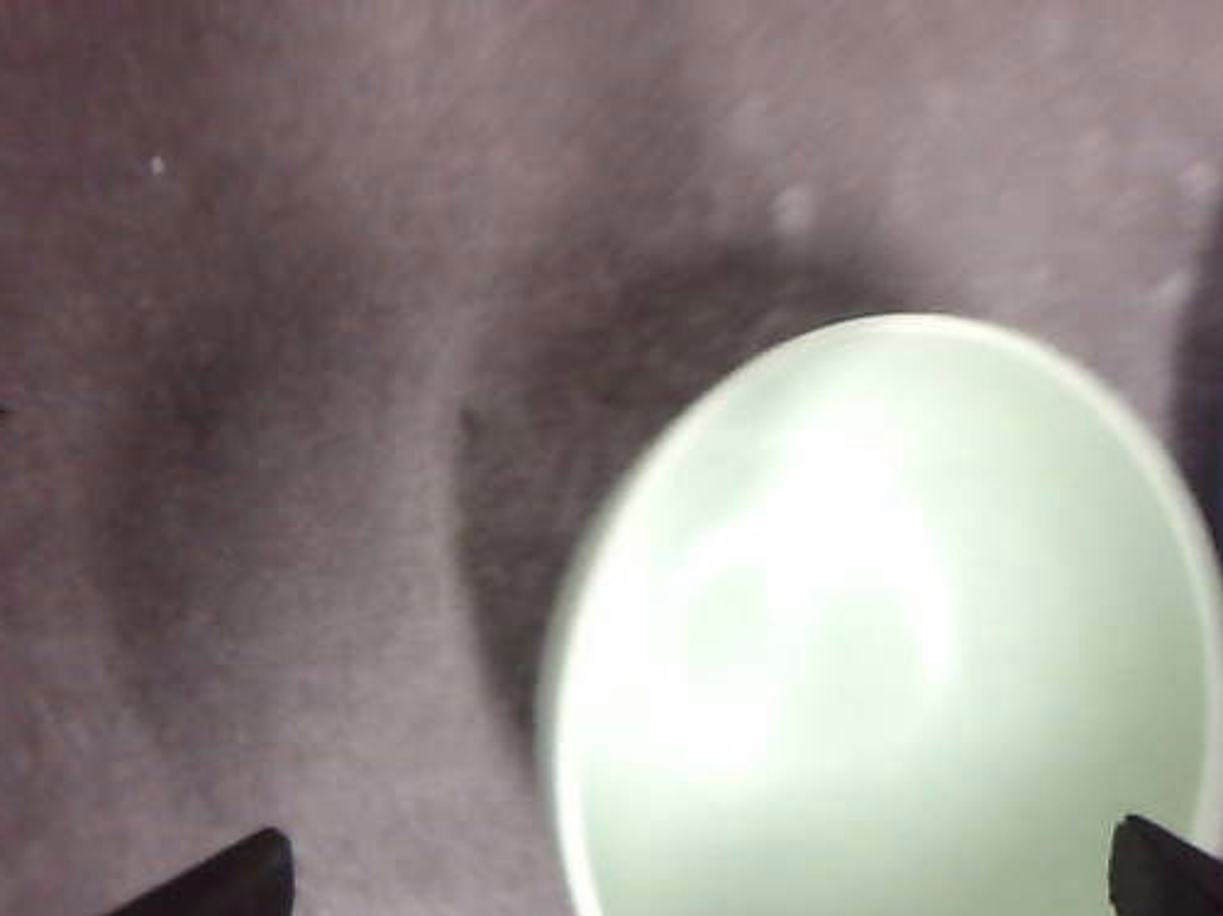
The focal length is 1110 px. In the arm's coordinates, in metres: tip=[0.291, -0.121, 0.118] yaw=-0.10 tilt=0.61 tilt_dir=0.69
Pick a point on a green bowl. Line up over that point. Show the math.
Green bowl: at (892, 633)
Where the gripper would land: (586, 808)
Offset right in the picture ≈ 0.089 m
Offset up in the picture ≈ 0.026 m
Picture right, in the arm's axes = (cos(yaw), sin(yaw)) = (cos(-0.10), sin(-0.10)) = (0.995, -0.100)
Picture up, in the arm's axes = (-sin(yaw), cos(yaw)) = (0.100, 0.995)
Move = offset right × picture right + offset up × picture up = 0.089 × (0.995, -0.100) + 0.026 × (0.100, 0.995) = (0.091, 0.017) m
Goal = tip + move = (0.291, -0.121) + (0.091, 0.017) = (0.382, -0.104) m
Distance to move = √(0.091² + 0.017²) = 0.093 m
Lined up to begin with (within 0.02 m)? 0.093 ≥ 0.02, so no
